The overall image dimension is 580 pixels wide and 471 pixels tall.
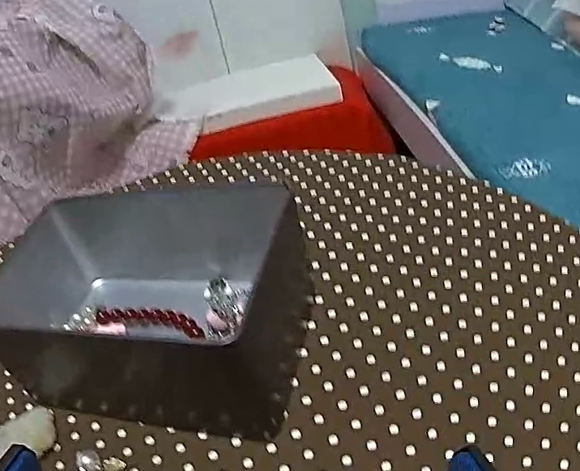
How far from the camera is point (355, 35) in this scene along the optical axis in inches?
56.55

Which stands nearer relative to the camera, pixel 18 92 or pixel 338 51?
pixel 18 92

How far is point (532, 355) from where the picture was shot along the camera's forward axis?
0.683ft

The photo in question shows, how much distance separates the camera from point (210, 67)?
1.46 m

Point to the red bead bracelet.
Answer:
[151, 320]

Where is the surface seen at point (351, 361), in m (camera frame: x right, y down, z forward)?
(0.029, 0.057, 0.225)

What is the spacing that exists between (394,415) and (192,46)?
4.644ft

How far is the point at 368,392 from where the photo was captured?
21.2 centimetres

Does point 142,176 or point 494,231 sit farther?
point 142,176

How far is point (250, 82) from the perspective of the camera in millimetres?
1381

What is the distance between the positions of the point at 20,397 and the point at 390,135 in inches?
48.35

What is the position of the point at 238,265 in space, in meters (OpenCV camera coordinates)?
(-0.028, 0.016, 0.268)

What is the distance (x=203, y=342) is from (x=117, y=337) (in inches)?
1.34

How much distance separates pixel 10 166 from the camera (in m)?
0.76

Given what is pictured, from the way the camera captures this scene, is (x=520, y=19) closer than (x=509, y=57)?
No

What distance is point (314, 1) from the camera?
1.38 metres

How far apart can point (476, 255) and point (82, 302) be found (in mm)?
232

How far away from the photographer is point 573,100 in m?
0.95
